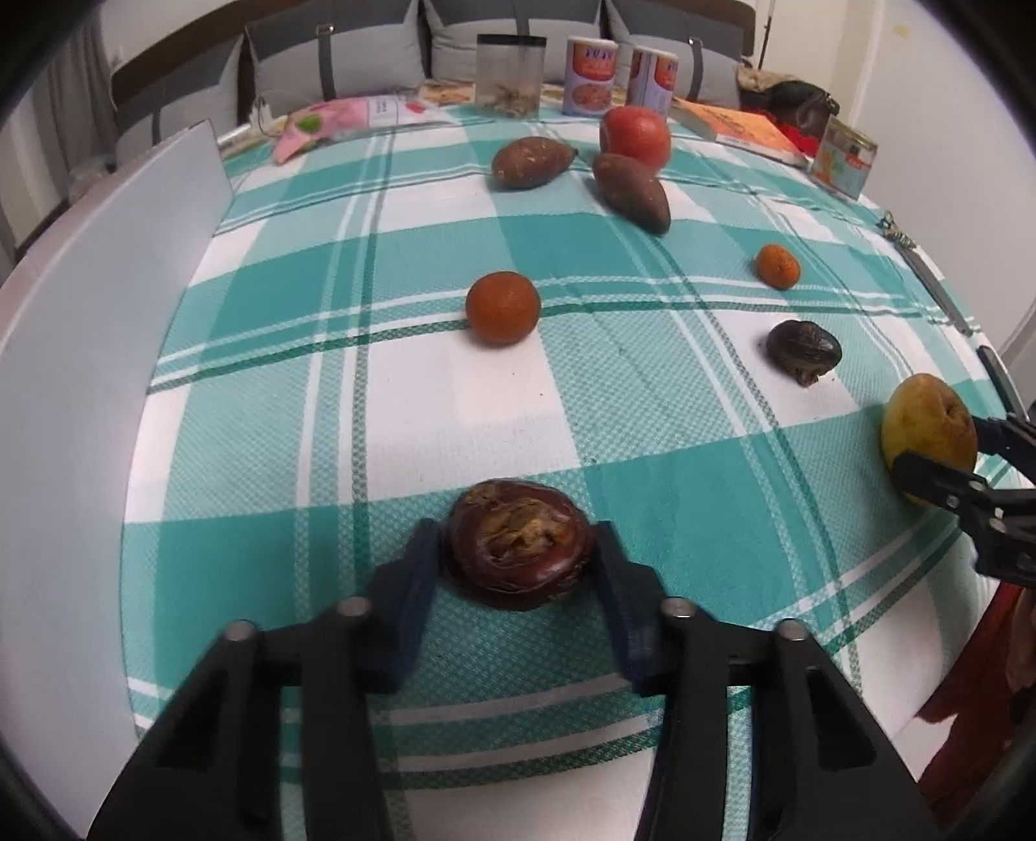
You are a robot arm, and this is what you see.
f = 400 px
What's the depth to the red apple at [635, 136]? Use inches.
Approx. 9.7in
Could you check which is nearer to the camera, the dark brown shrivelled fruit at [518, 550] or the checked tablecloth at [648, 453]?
The dark brown shrivelled fruit
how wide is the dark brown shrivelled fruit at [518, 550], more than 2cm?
Yes
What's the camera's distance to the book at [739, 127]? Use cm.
Approx. 41.3cm
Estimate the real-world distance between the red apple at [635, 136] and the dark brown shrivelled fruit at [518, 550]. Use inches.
Approx. 12.5in
